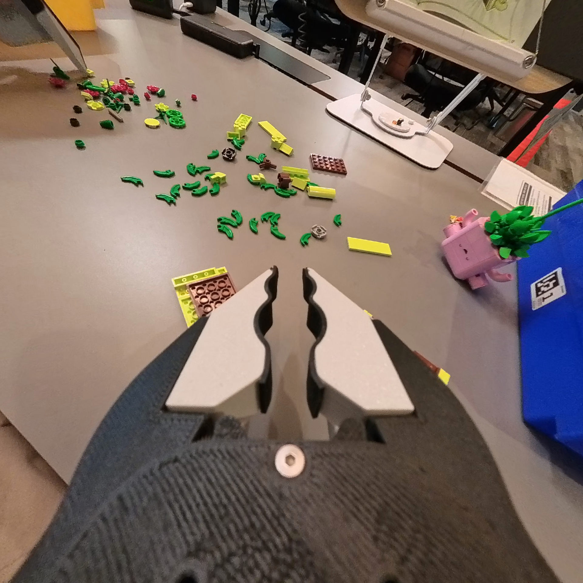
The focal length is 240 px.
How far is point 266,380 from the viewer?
7.2 cm

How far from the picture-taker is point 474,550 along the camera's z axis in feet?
0.129

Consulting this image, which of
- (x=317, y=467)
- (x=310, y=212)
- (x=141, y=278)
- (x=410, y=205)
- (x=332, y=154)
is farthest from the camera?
(x=332, y=154)

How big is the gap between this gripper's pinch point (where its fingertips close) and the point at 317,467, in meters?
0.115

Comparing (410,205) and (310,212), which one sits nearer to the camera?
(310,212)

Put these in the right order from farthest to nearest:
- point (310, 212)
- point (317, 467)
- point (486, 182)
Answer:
1. point (486, 182)
2. point (310, 212)
3. point (317, 467)

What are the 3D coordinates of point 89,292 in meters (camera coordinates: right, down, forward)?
(-0.139, 0.001, 0.168)

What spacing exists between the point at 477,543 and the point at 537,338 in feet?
0.842

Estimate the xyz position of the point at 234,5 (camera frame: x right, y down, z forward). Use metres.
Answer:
(-0.426, -2.155, 1.840)

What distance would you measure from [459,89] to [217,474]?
2287 millimetres

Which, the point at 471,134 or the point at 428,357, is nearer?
the point at 428,357

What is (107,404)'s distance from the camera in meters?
0.137

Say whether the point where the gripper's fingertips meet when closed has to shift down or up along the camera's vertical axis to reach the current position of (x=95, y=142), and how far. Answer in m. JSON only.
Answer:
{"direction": "up", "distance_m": 0.139}

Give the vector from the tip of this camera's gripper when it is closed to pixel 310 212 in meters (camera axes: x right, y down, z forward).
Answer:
(0.021, -0.074, 0.119)

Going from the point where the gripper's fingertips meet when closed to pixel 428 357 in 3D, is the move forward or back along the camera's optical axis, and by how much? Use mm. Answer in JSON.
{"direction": "forward", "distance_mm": 50}

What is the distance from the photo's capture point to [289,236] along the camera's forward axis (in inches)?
9.58

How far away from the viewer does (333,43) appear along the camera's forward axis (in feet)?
5.949

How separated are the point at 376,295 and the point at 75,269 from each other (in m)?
0.239

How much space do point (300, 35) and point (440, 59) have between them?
1.028 metres

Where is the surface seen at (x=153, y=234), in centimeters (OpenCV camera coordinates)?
(-11.6, -4.8, 20.6)

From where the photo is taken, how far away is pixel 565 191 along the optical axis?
2.447 metres

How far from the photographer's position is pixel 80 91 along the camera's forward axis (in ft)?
0.964

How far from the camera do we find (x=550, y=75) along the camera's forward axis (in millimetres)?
299

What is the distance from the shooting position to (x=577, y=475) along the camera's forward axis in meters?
0.176

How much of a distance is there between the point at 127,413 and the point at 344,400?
0.056 m

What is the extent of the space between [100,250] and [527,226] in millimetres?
344
